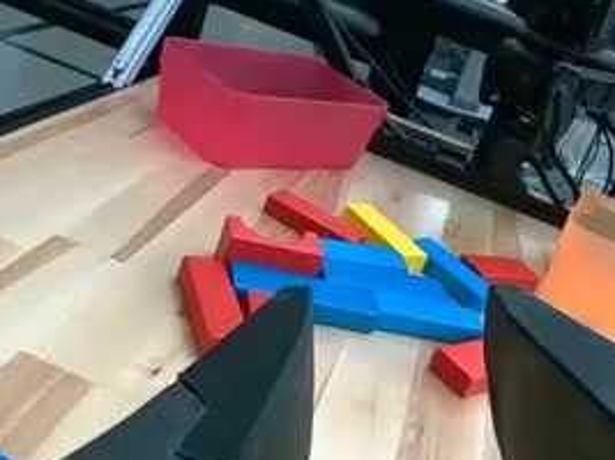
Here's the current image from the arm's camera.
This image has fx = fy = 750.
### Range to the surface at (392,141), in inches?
30.5

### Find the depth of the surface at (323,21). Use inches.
29.2

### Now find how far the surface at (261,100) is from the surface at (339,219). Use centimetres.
11.6

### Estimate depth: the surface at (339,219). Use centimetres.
55.1

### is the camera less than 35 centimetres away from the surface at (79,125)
no

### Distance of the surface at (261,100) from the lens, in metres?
0.581

